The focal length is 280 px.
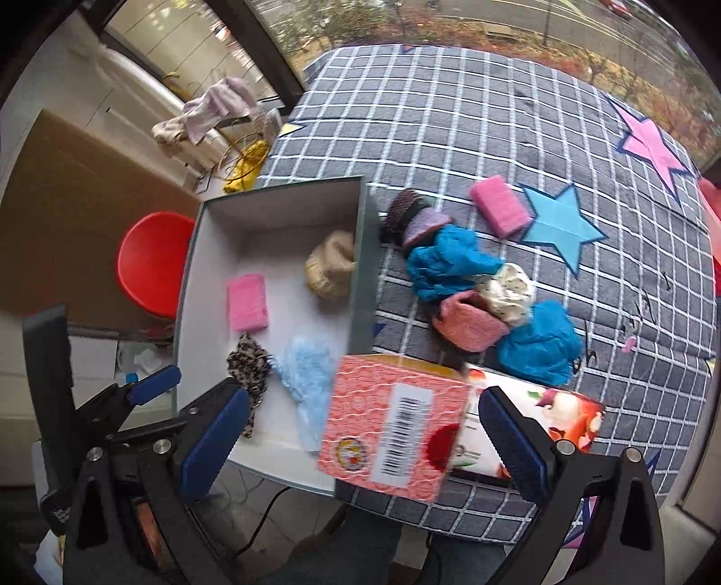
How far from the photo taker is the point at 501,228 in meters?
0.27

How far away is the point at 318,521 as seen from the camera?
809mm

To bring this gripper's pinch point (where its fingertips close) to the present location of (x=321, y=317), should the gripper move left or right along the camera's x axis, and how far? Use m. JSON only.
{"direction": "left", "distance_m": 0.050}

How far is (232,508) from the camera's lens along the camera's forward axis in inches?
35.00

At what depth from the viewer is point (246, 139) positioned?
1.00 metres

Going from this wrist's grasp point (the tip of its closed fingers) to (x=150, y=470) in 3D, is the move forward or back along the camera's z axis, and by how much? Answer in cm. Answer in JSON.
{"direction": "back", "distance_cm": 8.0}

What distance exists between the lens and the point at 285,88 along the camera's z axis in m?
0.79

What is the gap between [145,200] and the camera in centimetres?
64.9

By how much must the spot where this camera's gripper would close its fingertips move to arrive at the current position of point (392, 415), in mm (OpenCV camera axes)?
(15, 23, 15)

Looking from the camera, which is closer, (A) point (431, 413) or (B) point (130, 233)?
(A) point (431, 413)

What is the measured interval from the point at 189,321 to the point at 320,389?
0.556ft

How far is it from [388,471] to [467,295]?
16.2 centimetres

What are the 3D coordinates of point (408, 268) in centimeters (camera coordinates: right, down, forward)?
(4.2, -3.6, 25.7)

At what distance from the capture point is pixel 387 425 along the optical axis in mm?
144

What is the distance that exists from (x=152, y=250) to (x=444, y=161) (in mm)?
733

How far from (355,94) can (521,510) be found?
63.9cm

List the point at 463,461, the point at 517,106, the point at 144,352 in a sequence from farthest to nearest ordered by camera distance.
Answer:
the point at 144,352, the point at 517,106, the point at 463,461

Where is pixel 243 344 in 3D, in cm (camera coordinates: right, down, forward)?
(-13.4, 4.1, 28.9)

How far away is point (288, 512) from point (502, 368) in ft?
3.40

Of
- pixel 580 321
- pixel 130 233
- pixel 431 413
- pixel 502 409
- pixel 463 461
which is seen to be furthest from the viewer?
pixel 130 233

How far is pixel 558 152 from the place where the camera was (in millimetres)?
269

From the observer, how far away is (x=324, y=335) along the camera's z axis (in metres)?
0.32

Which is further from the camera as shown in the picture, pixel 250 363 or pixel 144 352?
pixel 144 352

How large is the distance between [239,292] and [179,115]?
3.686 ft

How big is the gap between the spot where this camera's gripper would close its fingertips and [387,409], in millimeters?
28

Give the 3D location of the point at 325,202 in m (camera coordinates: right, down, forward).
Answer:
(-0.040, -0.112, 0.280)
